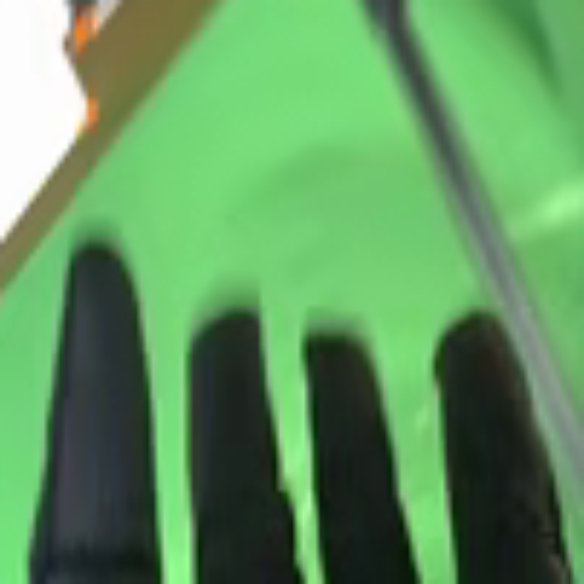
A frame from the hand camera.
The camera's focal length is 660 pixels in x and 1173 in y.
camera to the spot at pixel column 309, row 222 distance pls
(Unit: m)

1.21m

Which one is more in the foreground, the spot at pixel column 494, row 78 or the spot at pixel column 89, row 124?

the spot at pixel column 89, row 124

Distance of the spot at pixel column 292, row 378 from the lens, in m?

1.20m

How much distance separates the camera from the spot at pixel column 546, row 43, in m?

1.28m

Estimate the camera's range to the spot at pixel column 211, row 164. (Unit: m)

1.20m

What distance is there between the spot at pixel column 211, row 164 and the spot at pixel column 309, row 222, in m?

0.18m

